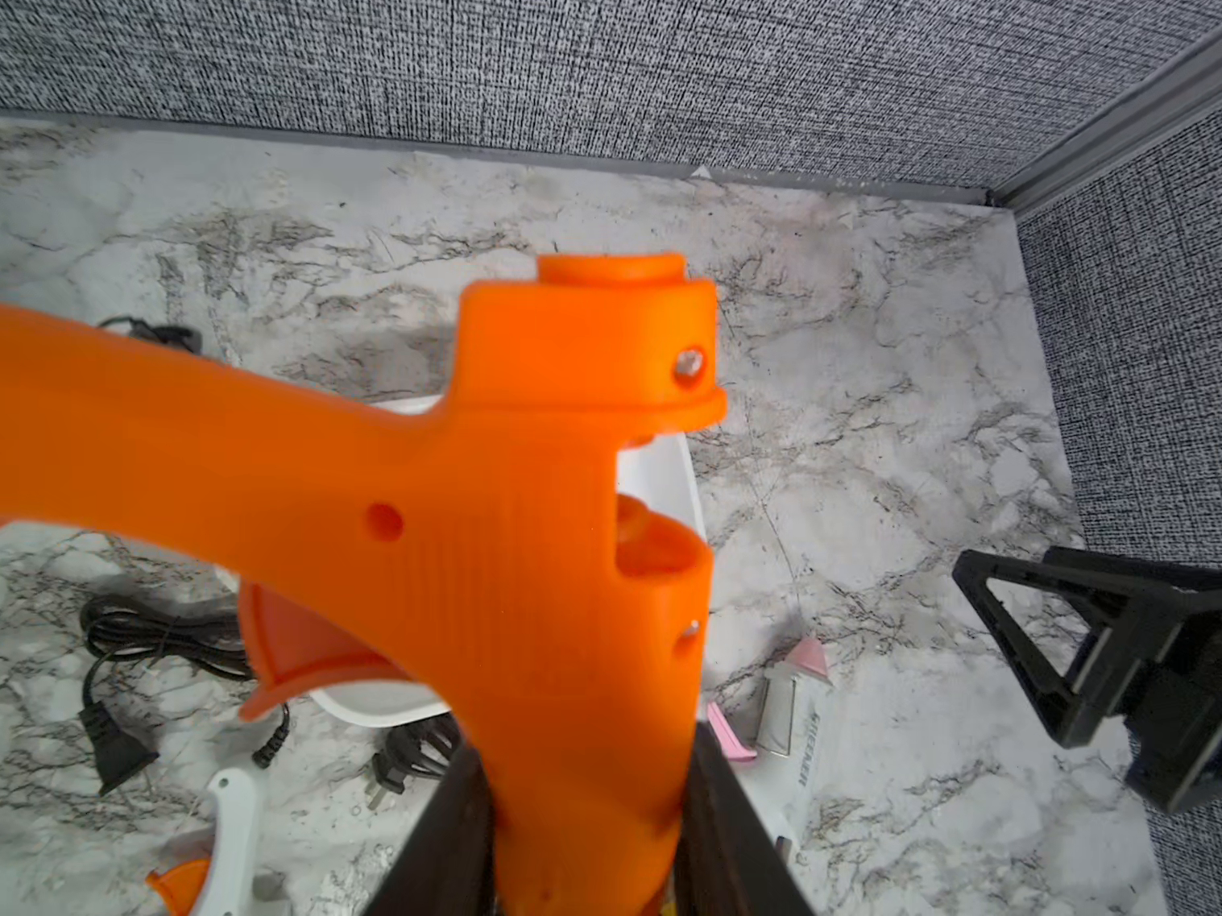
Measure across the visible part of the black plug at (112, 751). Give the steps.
Real size: about 4.2 cm
Edges: (83, 708), (130, 777)
Apparent size = sqrt((130 - 83)^2 + (777 - 708)^2) = 83 px
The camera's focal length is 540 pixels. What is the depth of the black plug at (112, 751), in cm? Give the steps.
Depth = focal length * real size / apparent size = 540 * 4.2 / 83 = 27.3 cm
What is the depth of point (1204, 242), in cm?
45.4
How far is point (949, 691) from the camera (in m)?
0.440
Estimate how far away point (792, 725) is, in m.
0.361
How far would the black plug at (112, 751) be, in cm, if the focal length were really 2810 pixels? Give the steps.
Depth = focal length * real size / apparent size = 2810 * 4.2 / 83 = 142.2 cm
